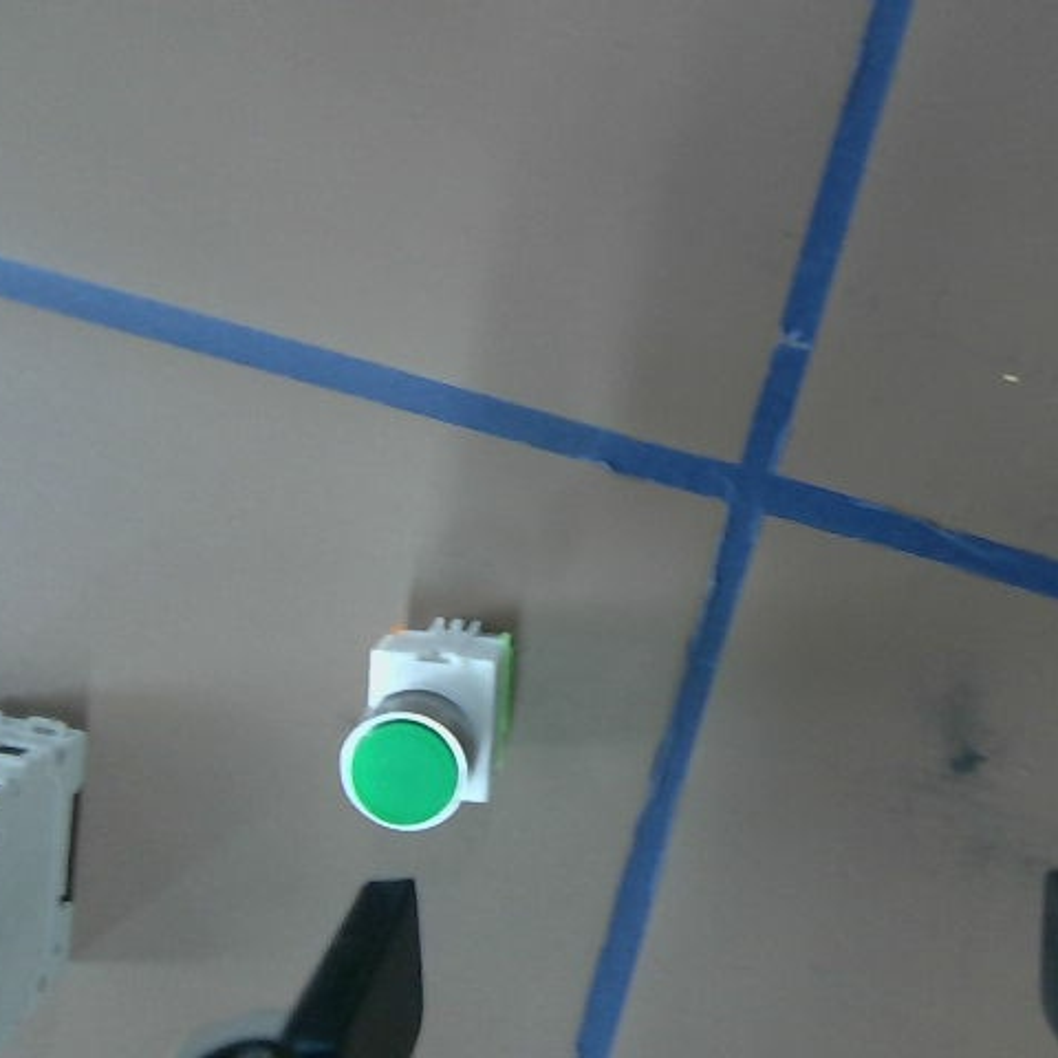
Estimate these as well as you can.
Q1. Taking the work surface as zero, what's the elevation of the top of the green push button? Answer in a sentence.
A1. Its top is 2.4 inches up.

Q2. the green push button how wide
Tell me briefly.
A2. Around 0.9 inches, I'd say.

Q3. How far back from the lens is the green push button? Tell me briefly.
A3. Roughly 8.7 inches.

